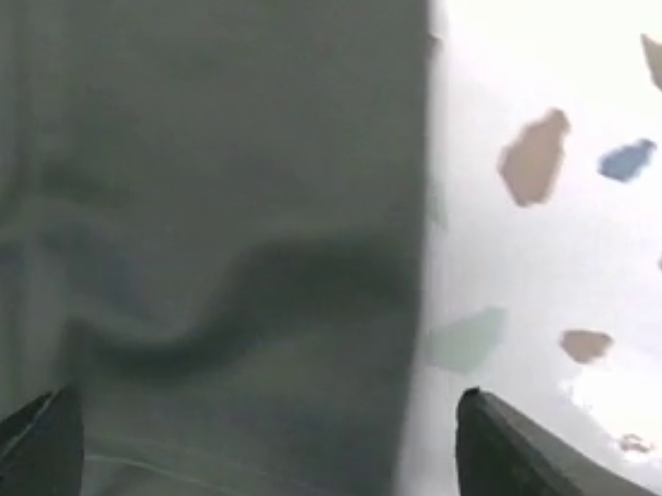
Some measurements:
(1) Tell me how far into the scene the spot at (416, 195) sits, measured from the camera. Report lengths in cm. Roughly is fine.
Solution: 21 cm.
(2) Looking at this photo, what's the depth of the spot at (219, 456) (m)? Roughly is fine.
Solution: 0.22 m.
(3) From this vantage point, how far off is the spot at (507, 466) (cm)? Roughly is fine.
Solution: 12 cm.
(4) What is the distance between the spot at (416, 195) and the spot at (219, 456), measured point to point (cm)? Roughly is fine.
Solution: 8 cm.
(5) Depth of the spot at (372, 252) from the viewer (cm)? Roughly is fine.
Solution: 21 cm.
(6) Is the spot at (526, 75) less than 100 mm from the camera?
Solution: Nope.
